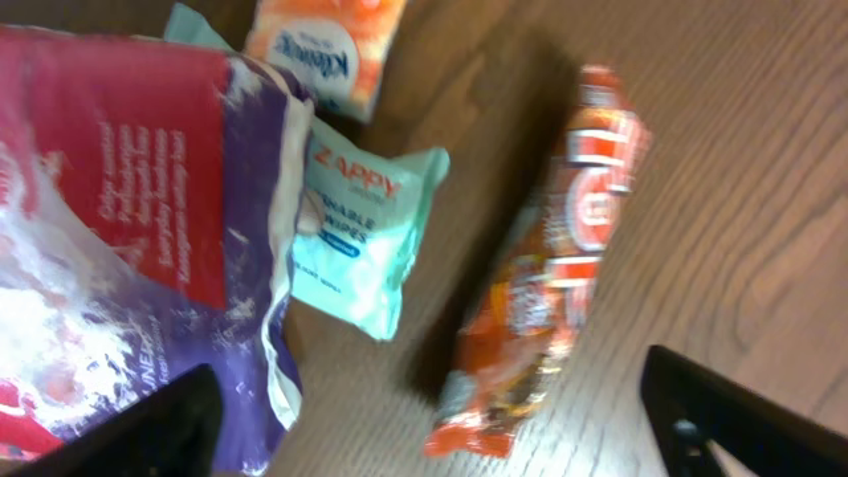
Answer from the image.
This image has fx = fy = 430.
- What is the remaining forward travel for the fingers to reach the teal packet at pixel (354, 259)? Tell me briefly.
- About 70 millimetres along the axis.
- Give the horizontal offset in the image from the fingertips to the teal packet at pixel (354, 259). Tell me briefly.
- About 25 millimetres left, I think.
